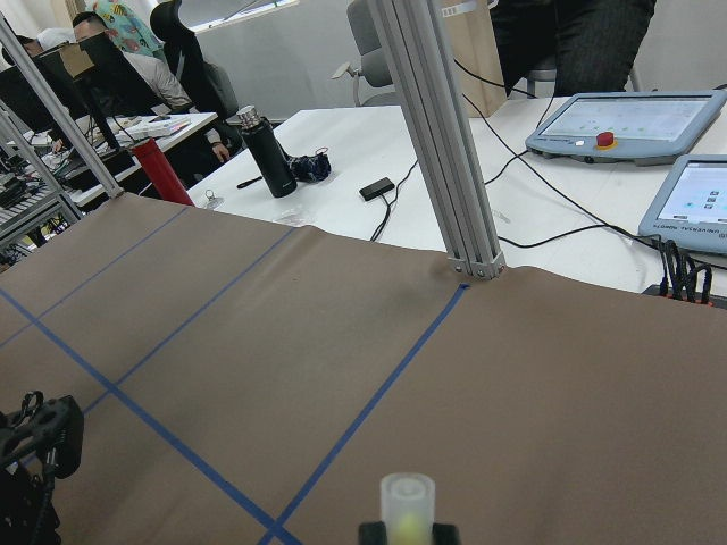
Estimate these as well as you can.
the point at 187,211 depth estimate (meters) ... 1.207
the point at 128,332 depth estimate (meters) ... 0.878
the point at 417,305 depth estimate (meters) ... 0.669
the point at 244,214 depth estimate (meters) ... 1.348
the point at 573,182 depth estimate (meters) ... 0.945
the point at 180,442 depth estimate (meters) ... 0.631
